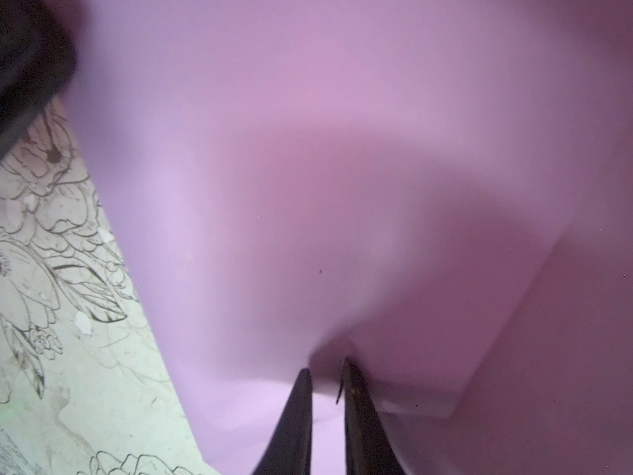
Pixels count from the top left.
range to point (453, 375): 3 in.
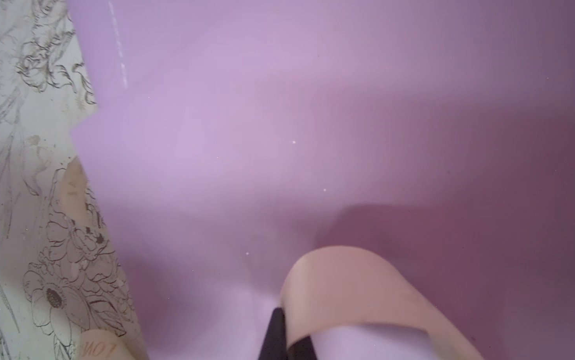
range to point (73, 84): 8 in.
